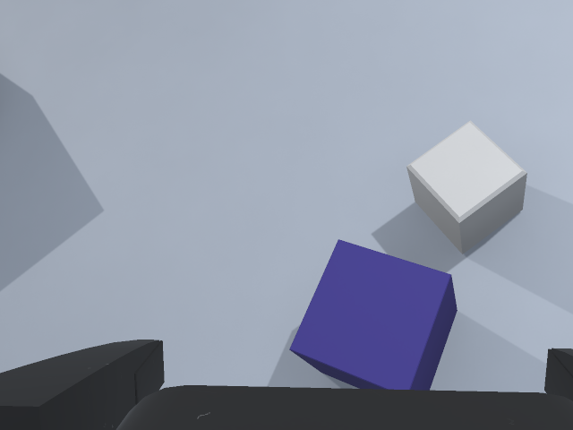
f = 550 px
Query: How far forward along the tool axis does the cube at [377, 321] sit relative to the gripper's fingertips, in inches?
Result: Along where the gripper points, the separation between its tips and the cube at [377, 321] is 1.8 inches.
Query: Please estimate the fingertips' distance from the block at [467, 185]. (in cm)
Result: The straight-line distance between the gripper tips and the block at [467, 185] is 10.4 centimetres.
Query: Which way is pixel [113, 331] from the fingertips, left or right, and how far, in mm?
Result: Centering the tool tip on pixel [113, 331] calls for a sideways translation of 122 millimetres left.
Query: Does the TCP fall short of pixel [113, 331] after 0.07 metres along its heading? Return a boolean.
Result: True
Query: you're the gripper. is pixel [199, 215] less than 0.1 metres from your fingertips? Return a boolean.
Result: False
